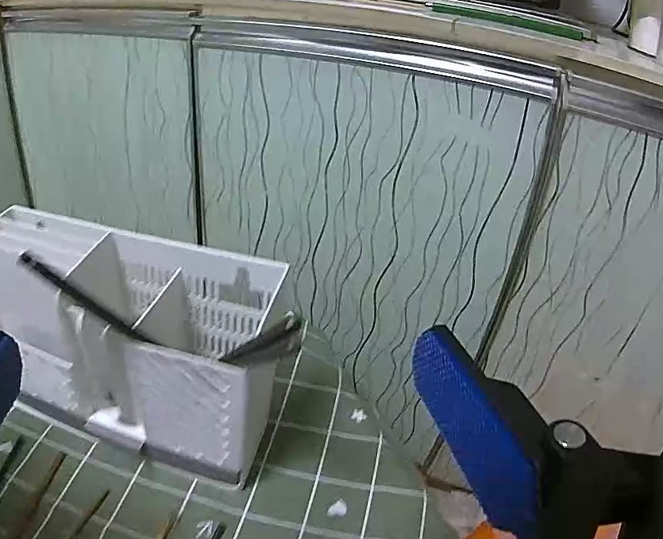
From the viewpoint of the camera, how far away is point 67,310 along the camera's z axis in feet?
0.960

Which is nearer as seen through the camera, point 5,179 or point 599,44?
point 599,44

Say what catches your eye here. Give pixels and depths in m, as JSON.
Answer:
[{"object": "white slotted utensil holder", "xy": [188, 394], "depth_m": 0.301}, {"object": "green grid mat", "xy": [339, 490], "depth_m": 0.392}]

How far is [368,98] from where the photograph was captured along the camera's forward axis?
1.714ft

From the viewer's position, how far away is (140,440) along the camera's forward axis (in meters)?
0.353

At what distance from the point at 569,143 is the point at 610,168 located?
5.5 cm

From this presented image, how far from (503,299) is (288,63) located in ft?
1.257

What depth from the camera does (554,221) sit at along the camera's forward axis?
49.8 centimetres

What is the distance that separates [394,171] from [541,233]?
188mm

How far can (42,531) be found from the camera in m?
0.301

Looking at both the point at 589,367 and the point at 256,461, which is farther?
the point at 589,367

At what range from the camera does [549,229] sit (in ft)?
1.657

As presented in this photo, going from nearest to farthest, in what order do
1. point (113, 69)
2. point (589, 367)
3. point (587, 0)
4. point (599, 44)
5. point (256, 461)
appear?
point (256, 461)
point (599, 44)
point (589, 367)
point (113, 69)
point (587, 0)

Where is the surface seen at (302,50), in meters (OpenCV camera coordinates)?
(-0.025, -0.248, 0.518)

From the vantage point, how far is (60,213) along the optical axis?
86.1cm

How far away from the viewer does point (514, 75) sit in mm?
449

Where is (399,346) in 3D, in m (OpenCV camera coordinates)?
(0.100, 0.110, 0.691)

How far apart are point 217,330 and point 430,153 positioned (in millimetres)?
309
